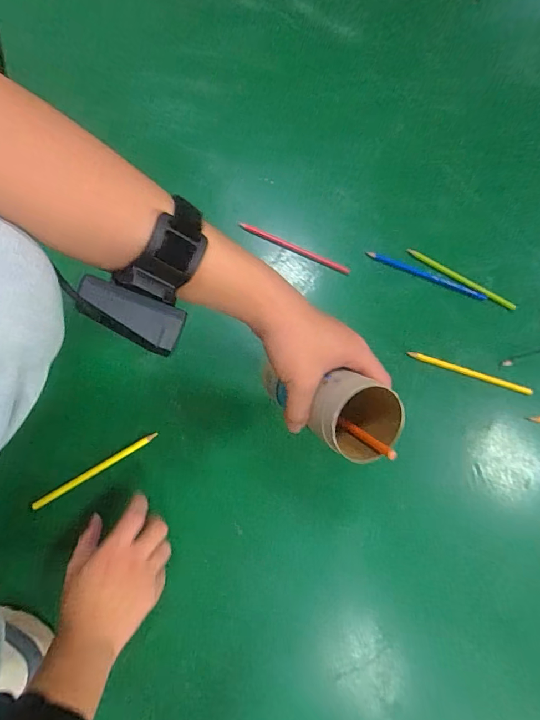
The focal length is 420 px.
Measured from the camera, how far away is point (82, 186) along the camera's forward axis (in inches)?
9.24

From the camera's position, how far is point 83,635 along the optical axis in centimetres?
36.9

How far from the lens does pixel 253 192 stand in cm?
60.2

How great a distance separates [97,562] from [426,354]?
0.448 meters

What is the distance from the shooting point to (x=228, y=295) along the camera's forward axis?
30.6cm

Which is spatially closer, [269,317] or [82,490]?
[269,317]

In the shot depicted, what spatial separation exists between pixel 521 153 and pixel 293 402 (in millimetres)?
507

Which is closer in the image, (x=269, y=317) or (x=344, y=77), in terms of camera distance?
(x=269, y=317)

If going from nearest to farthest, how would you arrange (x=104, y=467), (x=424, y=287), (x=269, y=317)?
1. (x=269, y=317)
2. (x=104, y=467)
3. (x=424, y=287)

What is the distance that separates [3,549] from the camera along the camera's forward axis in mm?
490

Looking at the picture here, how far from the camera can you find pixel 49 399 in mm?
522

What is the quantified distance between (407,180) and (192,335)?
1.252 ft

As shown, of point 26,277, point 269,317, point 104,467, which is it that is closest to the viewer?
point 26,277

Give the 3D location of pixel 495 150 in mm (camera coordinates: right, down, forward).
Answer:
(314, -291, 581)

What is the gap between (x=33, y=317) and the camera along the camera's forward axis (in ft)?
0.765

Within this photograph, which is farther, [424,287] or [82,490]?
[424,287]

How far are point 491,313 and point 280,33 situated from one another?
49.8 cm

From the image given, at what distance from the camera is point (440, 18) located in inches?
20.95

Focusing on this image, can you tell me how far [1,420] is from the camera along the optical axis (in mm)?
241

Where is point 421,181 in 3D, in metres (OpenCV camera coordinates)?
(0.217, -0.256, 0.600)

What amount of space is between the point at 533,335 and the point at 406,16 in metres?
0.445

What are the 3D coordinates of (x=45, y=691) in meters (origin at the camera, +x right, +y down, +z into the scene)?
(-0.179, 0.264, 0.333)

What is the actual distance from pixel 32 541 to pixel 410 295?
0.568 meters
